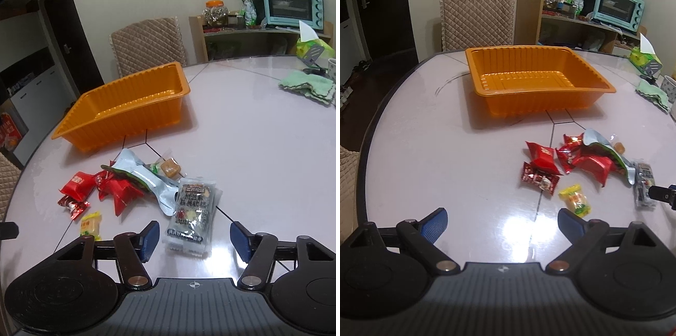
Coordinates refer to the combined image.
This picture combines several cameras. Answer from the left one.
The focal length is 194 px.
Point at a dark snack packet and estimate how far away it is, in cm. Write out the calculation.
Position in the image: (192, 207)
Opposite edges: (175, 213), (214, 220)
Apparent span = √((214 - 175)² + (220 - 213)²) = 40 px
Actual span ≈ 4.1 cm
Depth = focal length × actual span / apparent span = 194 × 4.1 / 40 = 19.9 cm
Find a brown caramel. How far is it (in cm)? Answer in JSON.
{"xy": [170, 168], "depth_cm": 24.7}
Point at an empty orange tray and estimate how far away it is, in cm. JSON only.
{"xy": [133, 121], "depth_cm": 32.1}
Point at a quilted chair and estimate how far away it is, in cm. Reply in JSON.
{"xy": [148, 44], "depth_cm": 94.5}
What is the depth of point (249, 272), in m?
0.06
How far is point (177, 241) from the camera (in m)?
0.18
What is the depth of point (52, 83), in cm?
200.6
